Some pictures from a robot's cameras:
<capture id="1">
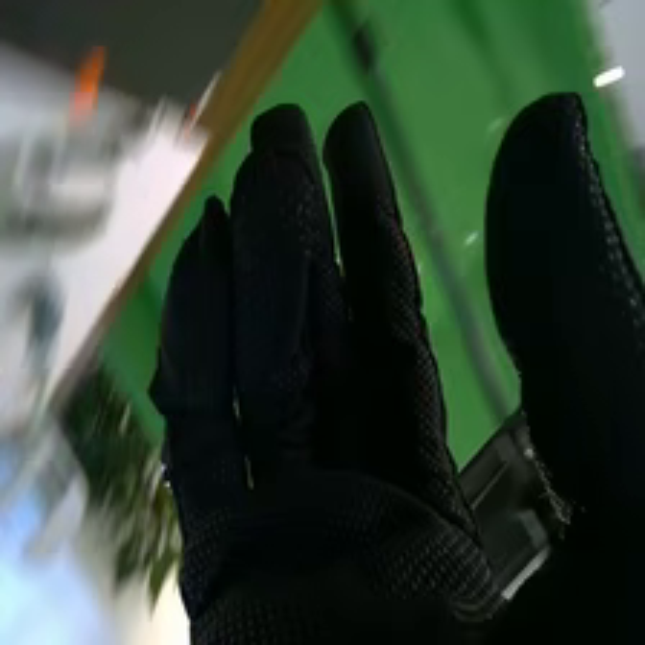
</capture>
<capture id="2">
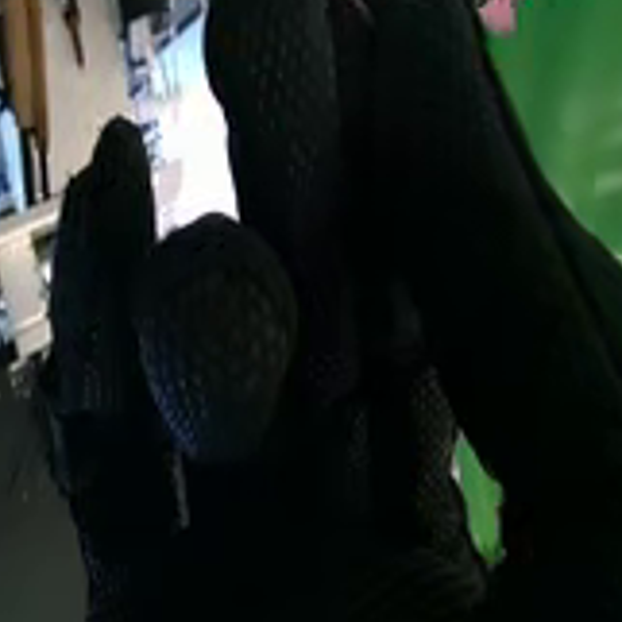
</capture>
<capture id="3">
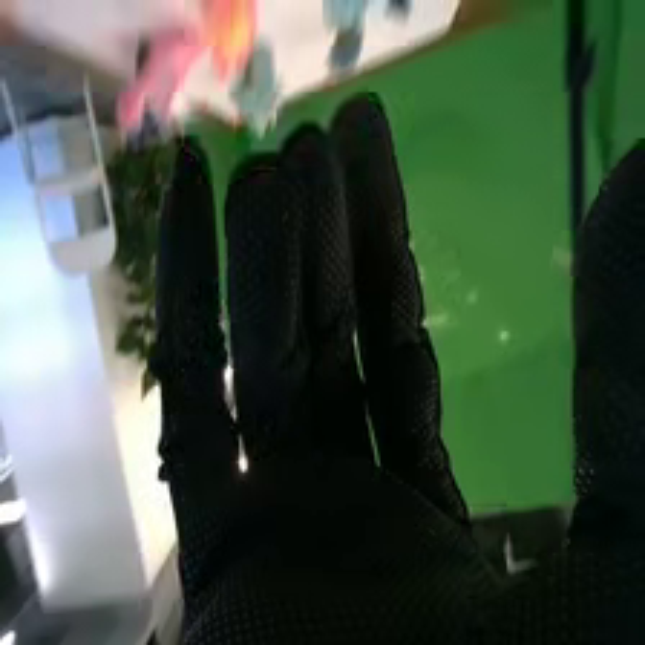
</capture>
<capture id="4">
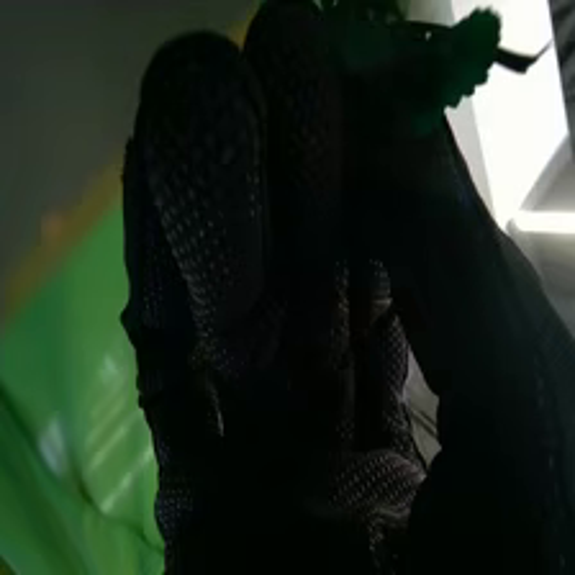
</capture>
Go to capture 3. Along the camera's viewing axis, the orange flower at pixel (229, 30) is 22.2cm out.
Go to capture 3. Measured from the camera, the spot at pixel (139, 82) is 23.4cm away.
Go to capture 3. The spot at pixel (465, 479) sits 141.7cm from the camera.
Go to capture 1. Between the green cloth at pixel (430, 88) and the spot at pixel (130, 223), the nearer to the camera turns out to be the spot at pixel (130, 223).
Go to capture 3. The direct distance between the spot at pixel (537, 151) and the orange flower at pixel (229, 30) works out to 127.5cm.
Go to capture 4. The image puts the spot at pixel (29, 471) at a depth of 110.4cm.
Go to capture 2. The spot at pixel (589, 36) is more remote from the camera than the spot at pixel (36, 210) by 51.4cm.
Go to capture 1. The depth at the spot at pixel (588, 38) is 109.0cm.
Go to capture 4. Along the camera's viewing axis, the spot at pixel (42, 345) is 110.7cm out.
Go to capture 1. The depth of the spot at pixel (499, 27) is 110.7cm.
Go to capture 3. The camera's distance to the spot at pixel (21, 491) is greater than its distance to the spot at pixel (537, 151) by 160.6cm.
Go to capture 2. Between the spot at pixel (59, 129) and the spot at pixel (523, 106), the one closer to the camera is the spot at pixel (523, 106).
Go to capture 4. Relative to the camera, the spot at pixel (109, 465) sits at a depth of 120.7cm.
